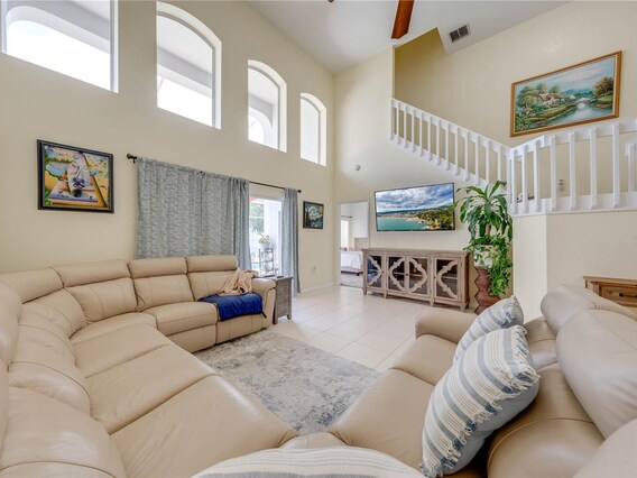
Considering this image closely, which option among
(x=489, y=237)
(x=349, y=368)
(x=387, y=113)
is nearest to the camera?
(x=349, y=368)

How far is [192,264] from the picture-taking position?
3072mm

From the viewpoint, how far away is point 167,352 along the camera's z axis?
1.57 metres

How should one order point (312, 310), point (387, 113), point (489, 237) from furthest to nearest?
point (387, 113)
point (312, 310)
point (489, 237)

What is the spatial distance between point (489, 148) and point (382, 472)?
4.49 meters

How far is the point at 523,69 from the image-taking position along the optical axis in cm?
430

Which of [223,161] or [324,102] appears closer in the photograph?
[223,161]

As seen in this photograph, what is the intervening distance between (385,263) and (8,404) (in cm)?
447

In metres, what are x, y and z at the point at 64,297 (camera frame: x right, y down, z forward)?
(-2.05, 0.48, 1.97)

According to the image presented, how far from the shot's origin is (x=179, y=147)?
10.8 feet

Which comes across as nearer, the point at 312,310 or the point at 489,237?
the point at 489,237

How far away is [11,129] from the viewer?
85.7 inches

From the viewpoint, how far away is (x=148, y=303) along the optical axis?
2.52 m

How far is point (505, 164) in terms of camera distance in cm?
416

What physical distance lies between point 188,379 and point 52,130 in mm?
2841

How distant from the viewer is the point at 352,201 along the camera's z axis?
5.56m

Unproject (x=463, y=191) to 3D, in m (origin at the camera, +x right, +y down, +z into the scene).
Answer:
(2.41, -0.79, 4.20)

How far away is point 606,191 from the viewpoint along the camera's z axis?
12.3 ft

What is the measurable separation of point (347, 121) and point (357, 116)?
10.6 inches

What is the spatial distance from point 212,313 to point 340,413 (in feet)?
5.17

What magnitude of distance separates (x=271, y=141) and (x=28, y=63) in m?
3.49

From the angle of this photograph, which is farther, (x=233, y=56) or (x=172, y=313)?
(x=233, y=56)

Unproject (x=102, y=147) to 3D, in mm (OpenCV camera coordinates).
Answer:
(-2368, -1000, 2683)
